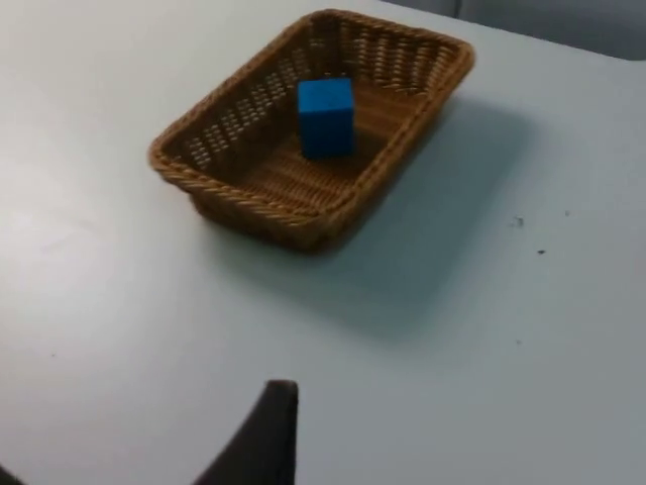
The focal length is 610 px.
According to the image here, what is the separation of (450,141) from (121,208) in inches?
12.59

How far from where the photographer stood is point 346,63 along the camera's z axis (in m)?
0.673

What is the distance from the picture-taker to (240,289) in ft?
1.623

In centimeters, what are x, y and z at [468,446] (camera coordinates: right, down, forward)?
(9.4, 11.9, 39.6)

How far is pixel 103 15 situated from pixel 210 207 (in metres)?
0.447

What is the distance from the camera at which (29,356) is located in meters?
0.464

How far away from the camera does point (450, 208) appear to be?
54.3cm

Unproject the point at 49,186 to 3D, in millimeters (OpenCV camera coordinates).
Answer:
(-260, -71, 593)

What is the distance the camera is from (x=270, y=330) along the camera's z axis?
0.466m

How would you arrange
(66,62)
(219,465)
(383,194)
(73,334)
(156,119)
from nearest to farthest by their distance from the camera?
(219,465) → (73,334) → (383,194) → (156,119) → (66,62)

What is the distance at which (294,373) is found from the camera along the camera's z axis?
1.444 feet

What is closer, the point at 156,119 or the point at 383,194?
the point at 383,194

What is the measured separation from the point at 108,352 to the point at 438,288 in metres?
0.256

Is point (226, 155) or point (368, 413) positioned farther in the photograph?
point (226, 155)

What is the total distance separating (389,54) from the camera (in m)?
0.643

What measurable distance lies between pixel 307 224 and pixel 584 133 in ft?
1.051

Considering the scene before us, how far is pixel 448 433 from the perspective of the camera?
1.322 feet

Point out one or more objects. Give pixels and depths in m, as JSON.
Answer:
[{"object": "basket", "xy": [257, 202], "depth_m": 0.465}, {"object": "cube", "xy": [325, 115], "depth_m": 0.547}]
